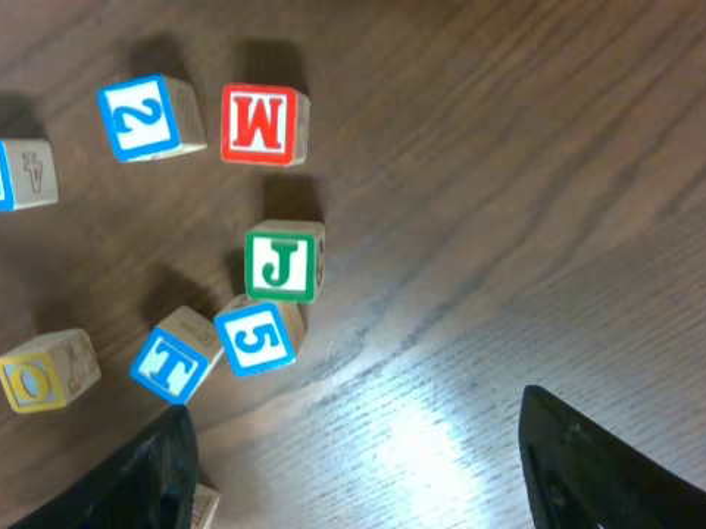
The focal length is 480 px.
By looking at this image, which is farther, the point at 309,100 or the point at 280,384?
the point at 280,384

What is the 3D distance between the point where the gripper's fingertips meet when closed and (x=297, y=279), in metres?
0.113

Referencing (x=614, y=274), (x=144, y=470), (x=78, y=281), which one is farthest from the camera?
(x=78, y=281)

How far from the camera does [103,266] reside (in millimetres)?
242

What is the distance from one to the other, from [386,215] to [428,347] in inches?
2.73

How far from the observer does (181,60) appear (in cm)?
21.6

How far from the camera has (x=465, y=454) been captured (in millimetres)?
250

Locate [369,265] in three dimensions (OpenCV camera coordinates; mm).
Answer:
(8, 0, 231)

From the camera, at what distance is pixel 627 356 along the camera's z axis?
231mm

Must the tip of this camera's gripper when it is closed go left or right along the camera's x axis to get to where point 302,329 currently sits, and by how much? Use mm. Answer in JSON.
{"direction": "left", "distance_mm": 23}

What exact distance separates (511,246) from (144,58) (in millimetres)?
190

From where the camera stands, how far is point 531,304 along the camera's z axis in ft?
0.751

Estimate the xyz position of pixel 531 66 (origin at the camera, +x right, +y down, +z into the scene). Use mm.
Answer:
(77, -85, 205)

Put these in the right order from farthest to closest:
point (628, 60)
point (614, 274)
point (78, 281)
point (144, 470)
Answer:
point (78, 281) → point (614, 274) → point (628, 60) → point (144, 470)

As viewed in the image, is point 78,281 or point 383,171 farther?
point 78,281

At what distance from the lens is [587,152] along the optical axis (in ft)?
0.692

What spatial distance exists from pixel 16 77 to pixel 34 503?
243 millimetres

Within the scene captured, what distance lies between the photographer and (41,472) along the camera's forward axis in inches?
10.87

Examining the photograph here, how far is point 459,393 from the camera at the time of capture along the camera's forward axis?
0.795 ft

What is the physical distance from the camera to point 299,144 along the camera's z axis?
0.662 ft

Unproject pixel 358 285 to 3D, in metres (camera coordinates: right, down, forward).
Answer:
(0.002, 0.010, 0.233)

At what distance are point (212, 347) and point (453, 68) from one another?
0.547 feet

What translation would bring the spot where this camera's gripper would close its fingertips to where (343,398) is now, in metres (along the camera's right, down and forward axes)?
(-0.003, 0.036, 0.154)

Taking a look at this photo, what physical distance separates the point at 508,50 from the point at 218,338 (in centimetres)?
18.7

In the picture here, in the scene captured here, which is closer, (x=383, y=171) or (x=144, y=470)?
(x=144, y=470)

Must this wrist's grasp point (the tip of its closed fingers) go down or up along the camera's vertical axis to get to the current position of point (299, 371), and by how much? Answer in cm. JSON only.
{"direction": "down", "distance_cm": 2.1}

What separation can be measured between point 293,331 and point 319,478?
9.7 cm
